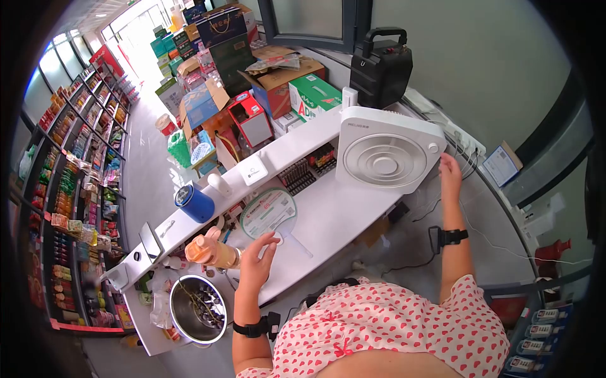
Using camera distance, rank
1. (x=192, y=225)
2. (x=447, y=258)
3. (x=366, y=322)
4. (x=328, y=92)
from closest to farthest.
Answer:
(x=366, y=322)
(x=447, y=258)
(x=192, y=225)
(x=328, y=92)

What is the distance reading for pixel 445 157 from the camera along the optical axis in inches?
16.20

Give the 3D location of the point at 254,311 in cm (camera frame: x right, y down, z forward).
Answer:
(-11.0, 24.5, 35.1)

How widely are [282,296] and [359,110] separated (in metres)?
1.147

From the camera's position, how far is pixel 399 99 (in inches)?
25.53

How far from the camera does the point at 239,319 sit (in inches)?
13.30

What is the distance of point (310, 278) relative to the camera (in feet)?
4.168

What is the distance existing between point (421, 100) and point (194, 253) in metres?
0.978

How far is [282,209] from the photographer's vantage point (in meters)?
0.717

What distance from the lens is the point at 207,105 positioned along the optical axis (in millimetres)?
1066

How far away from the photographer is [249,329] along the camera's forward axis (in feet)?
1.077

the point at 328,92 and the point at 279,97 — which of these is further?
the point at 279,97

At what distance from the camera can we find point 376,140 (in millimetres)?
517

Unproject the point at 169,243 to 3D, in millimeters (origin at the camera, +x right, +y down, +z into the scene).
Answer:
(-447, 154, 506)

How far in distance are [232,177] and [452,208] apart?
0.619 m

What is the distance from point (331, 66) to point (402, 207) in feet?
3.173

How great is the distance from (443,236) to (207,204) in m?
0.648

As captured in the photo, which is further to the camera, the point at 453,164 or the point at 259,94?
the point at 259,94

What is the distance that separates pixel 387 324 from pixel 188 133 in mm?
1374

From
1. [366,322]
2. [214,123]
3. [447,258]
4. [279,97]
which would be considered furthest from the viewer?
[214,123]

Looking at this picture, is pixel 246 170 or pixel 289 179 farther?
pixel 289 179

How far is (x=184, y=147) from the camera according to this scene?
4.943 feet

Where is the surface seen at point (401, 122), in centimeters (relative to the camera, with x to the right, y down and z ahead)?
(24.0, -18.7, 42.2)
